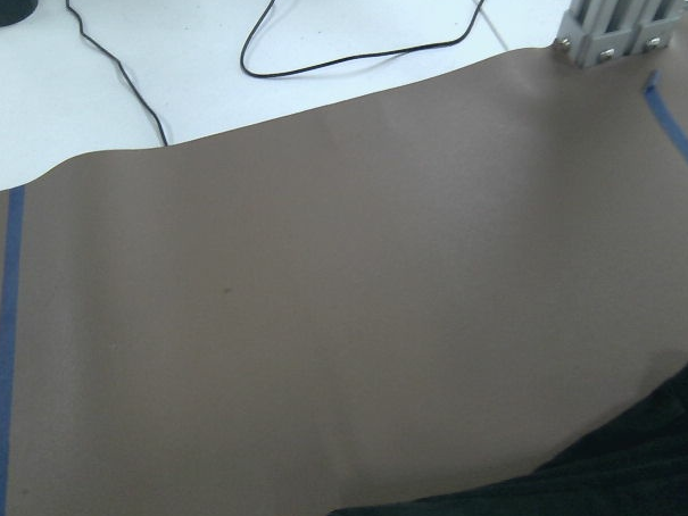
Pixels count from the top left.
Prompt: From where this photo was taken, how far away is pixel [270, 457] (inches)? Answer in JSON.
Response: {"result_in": 10.6}

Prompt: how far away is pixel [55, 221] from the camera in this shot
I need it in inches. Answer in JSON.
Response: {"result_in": 13.3}

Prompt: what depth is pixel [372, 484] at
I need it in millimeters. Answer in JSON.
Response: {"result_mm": 262}

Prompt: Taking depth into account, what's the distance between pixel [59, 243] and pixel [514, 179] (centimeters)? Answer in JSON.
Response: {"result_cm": 30.1}

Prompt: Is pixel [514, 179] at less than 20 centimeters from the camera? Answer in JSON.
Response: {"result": false}

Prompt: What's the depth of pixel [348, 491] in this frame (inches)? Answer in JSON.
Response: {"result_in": 10.3}

